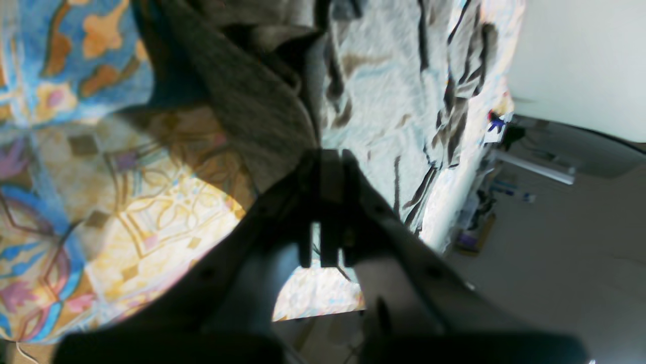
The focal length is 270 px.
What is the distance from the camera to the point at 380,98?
0.280 metres

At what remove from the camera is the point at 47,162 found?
0.098 meters

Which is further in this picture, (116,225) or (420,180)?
(420,180)

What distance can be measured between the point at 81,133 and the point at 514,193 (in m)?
2.193

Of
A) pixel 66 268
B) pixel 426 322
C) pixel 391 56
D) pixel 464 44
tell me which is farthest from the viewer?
pixel 464 44

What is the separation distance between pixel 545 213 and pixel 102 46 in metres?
2.210

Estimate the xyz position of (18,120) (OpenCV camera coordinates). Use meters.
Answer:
(-0.103, -0.021, 0.089)

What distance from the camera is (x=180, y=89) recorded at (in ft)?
0.412

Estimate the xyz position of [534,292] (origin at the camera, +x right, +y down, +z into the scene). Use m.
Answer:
(1.268, 0.667, 1.671)

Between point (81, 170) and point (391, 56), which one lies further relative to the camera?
point (391, 56)

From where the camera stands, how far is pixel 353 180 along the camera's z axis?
0.100 m

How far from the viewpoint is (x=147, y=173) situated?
0.126 metres

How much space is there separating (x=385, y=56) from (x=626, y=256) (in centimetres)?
212.6

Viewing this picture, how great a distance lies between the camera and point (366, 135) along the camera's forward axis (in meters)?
0.288

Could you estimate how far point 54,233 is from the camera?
107mm

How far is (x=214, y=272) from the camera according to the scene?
0.206ft

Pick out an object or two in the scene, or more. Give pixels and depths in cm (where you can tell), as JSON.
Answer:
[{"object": "tablecloth", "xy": [101, 176], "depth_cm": 11.3}, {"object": "shirt", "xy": [252, 101]}, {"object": "floor", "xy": [554, 242], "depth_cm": 167.9}]
